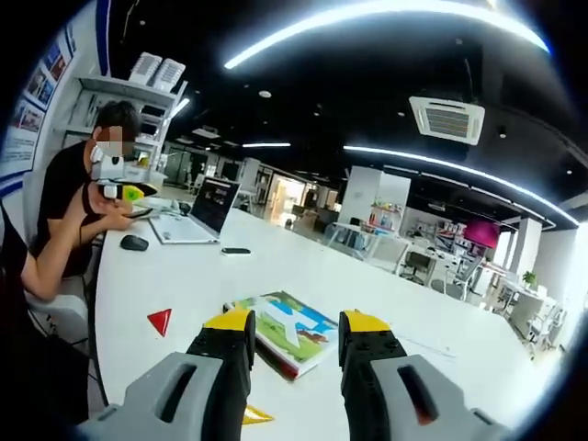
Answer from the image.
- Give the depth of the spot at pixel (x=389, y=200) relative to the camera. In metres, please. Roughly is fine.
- Maybe 3.90m.
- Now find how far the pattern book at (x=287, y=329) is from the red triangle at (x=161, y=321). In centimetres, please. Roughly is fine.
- I'd say 24cm.
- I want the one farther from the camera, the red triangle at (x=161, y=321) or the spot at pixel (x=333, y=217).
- Probably the spot at pixel (x=333, y=217).
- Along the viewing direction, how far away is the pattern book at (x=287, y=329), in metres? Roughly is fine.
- Maybe 0.33m.
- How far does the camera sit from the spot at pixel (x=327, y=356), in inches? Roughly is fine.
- It's roughly 12in from the lens.
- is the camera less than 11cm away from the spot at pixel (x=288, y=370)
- nope
